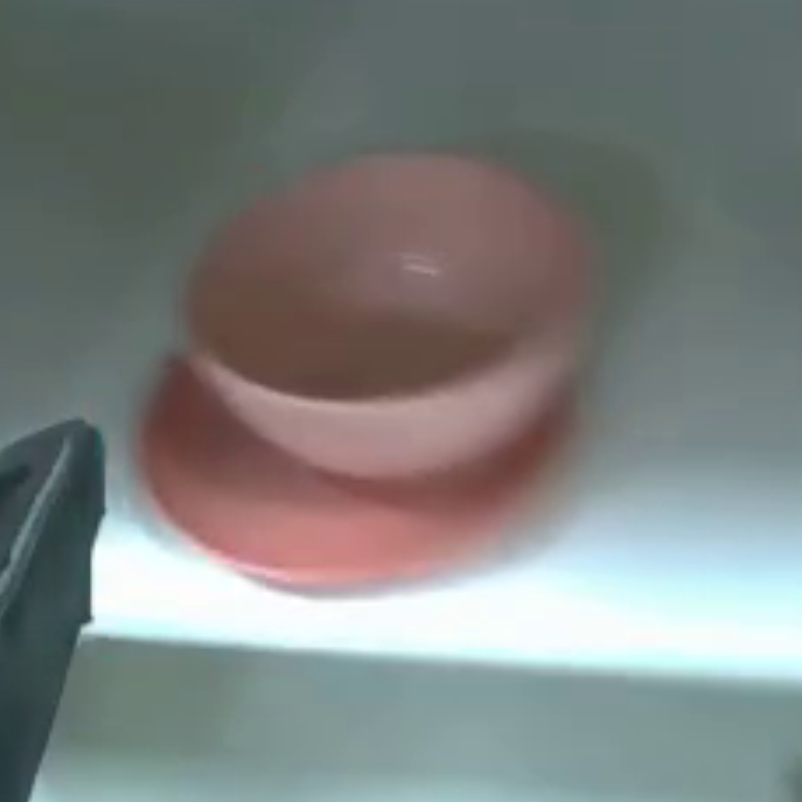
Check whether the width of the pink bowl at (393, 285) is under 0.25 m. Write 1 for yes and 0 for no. 1
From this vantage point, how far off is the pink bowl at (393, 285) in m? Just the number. 0.471
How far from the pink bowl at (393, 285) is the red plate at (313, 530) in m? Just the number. 0.113
